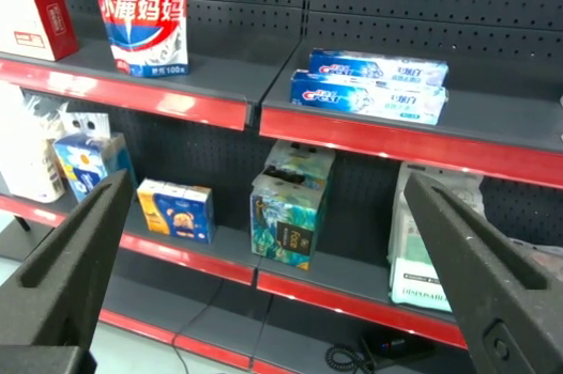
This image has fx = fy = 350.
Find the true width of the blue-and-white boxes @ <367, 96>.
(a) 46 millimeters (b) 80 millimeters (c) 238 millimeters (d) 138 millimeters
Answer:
(a)
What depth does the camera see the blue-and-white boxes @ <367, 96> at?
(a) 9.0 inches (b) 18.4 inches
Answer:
(b)
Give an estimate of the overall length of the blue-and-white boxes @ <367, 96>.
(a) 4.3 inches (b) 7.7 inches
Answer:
(b)
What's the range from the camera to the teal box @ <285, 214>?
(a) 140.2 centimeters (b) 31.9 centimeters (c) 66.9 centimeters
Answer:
(c)
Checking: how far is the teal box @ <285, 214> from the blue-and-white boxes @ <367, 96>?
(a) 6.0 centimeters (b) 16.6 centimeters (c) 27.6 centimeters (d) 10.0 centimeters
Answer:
(c)
